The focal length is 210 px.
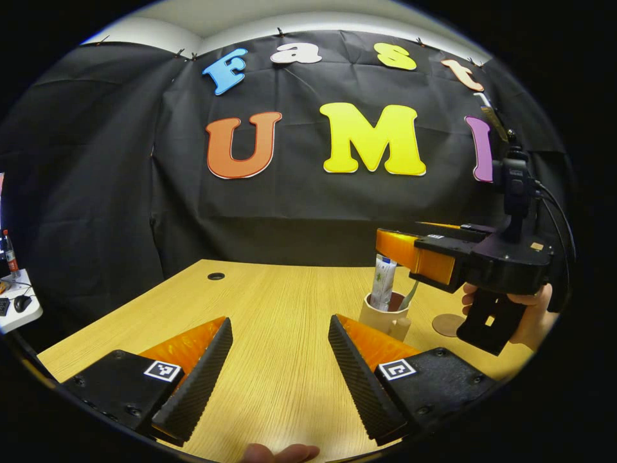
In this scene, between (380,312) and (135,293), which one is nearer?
(380,312)

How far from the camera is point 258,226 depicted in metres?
0.64

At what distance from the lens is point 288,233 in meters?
0.64

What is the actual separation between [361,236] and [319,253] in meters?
0.15

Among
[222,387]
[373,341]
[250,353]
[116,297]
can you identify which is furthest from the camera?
[116,297]

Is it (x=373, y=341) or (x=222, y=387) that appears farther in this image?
(x=222, y=387)

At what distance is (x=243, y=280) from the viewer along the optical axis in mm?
514

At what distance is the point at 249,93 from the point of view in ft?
1.95

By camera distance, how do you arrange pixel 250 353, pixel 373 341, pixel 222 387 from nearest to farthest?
pixel 373 341, pixel 222 387, pixel 250 353

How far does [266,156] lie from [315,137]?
0.581 feet

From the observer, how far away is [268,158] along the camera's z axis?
2.054 ft

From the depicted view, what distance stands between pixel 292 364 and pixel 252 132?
74.0cm

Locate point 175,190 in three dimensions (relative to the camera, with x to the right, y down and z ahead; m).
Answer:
(-0.466, -0.170, 0.607)

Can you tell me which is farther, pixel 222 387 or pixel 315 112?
pixel 315 112

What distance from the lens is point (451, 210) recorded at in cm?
57.7

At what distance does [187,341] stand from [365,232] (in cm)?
58.7

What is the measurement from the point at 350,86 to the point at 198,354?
857 mm

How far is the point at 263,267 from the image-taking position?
61.0 cm

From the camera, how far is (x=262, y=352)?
263mm

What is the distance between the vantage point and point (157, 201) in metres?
0.60

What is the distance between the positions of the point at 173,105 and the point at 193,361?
0.92 metres

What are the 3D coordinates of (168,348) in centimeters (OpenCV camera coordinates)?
(-7.5, 7.5, 7.6)

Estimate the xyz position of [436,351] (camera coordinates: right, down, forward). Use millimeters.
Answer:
(67, 66, 71)
